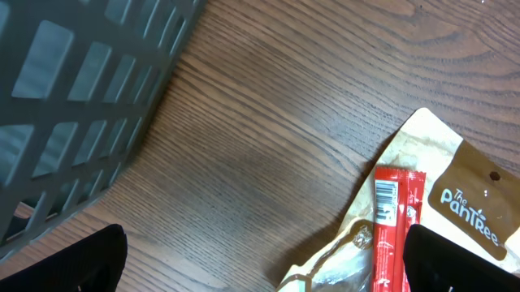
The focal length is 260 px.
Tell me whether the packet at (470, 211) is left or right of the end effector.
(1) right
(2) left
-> (1)
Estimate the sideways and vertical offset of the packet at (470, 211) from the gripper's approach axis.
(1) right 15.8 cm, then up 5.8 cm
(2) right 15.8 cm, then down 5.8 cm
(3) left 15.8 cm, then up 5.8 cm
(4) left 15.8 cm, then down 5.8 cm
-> (2)
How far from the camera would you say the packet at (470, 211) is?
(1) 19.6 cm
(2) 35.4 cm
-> (1)
